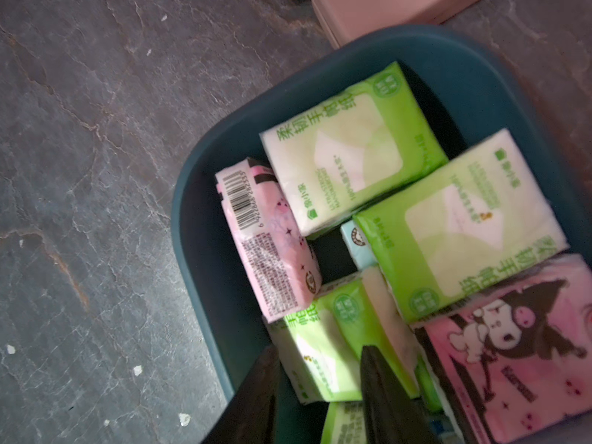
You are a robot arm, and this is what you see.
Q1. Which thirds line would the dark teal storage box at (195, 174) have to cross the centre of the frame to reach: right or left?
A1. Right.

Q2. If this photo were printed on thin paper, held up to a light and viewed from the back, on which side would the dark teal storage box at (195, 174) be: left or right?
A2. Right.

